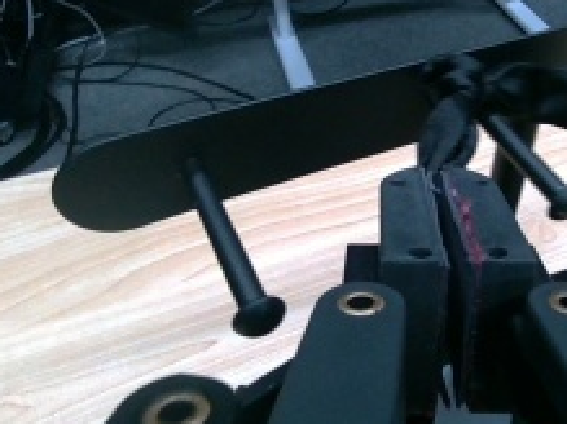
> How much distance separates the camera from the point at (423, 334)? Answer in mm.
79
> How much distance separates the camera from the point at (89, 76)? Answer in mm.
1695
> How much distance separates the camera from the point at (423, 91)? Answer in mm.
112
> How much distance separates the camera from the point at (293, 213)? Answer in mm.
365
> How much distance separates the camera from the peg rail at (374, 117)? Answer in mm.
122
> How much distance separates the camera from the point at (467, 241)? Answer in mm.
79
> Along the viewing direction, how far away is the point at (444, 19)? Answer in mm.
1694
